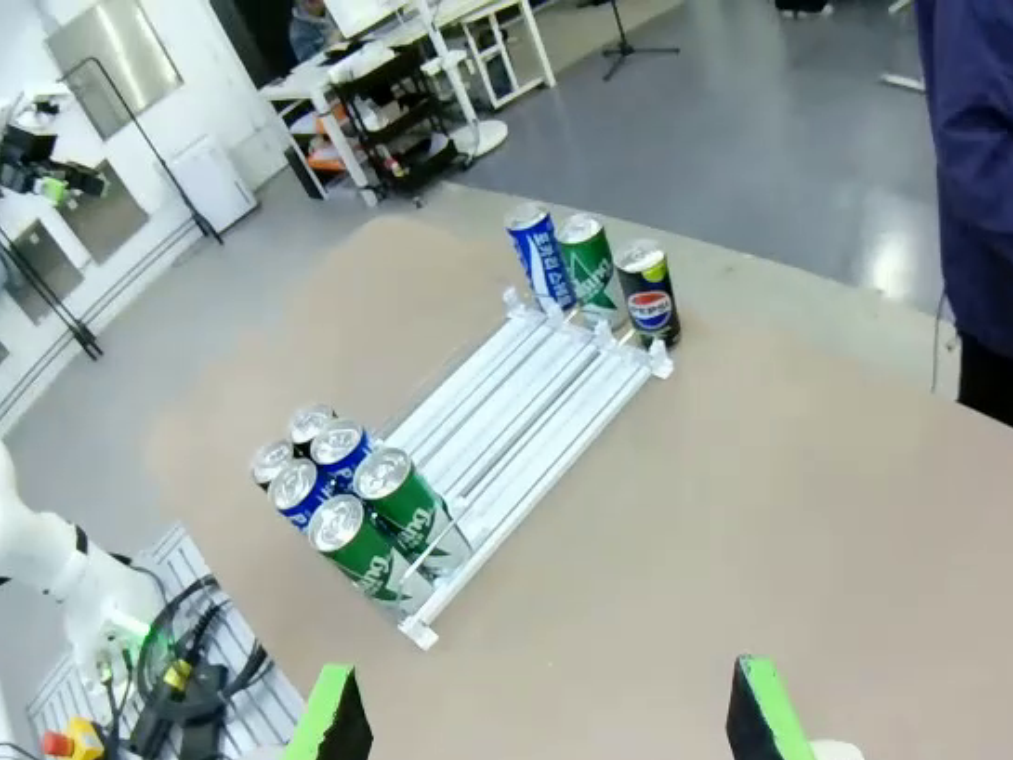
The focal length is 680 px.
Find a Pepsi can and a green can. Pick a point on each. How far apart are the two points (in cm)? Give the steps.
Pepsi can: pixel (642, 264), depth ≈ 63.8 cm
Green can: pixel (389, 484), depth ≈ 52.2 cm
Gap across the image ≈ 30.0 cm
Depth gap = 63.8 - 52.2 = 11.6 cm
Straight-line distance = sqrt(gap across the image^2 + depth gap^2) = sqrt(30.0^2 + 11.6^2) = 32.2 cm
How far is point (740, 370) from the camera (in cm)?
67.0
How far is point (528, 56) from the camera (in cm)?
388.3
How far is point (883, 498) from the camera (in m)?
0.542
